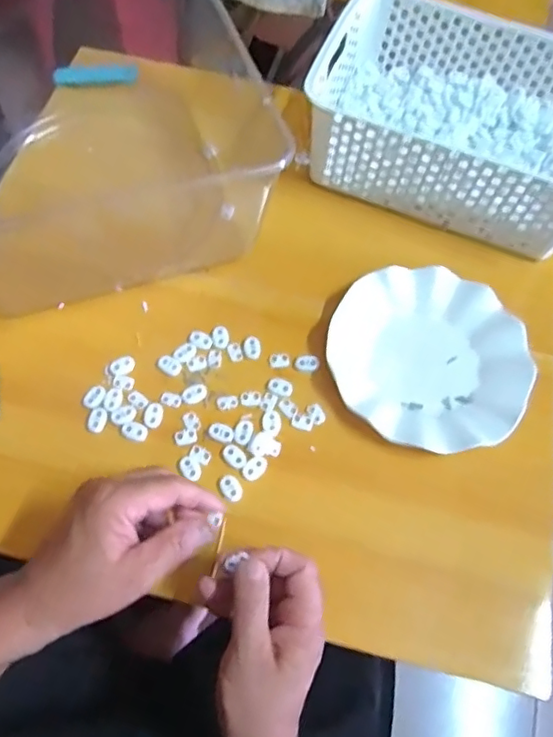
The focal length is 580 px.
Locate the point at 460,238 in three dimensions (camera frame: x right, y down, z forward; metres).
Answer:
(0.206, -0.146, 0.656)

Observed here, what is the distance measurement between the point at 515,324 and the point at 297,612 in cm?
34.0

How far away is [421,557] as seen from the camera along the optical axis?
48.4 cm

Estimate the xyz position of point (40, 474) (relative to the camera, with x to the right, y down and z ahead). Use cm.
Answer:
(-19.9, 8.9, 47.6)

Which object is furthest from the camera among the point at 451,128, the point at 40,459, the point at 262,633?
the point at 451,128

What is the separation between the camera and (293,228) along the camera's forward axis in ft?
2.074

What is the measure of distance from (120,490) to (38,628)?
0.302 feet

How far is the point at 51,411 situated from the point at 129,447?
7.9 centimetres

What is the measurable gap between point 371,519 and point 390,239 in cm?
32.0

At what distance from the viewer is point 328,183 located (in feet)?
2.071

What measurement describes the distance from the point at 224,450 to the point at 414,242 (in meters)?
0.333

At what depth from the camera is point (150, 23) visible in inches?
41.05

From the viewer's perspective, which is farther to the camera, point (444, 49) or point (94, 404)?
point (444, 49)

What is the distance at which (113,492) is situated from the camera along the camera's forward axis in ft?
1.168

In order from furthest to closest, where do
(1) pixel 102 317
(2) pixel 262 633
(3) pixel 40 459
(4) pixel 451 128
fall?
(4) pixel 451 128 > (1) pixel 102 317 > (3) pixel 40 459 > (2) pixel 262 633

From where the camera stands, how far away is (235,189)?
610 mm

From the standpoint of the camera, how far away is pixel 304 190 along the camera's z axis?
0.654 metres

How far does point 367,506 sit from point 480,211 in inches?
12.34

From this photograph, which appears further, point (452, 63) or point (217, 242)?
point (452, 63)

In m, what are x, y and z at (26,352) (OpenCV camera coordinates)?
(-0.232, -0.015, 0.525)

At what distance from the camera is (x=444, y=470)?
49.6cm

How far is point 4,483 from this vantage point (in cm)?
47.2

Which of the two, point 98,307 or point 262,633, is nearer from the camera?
point 262,633
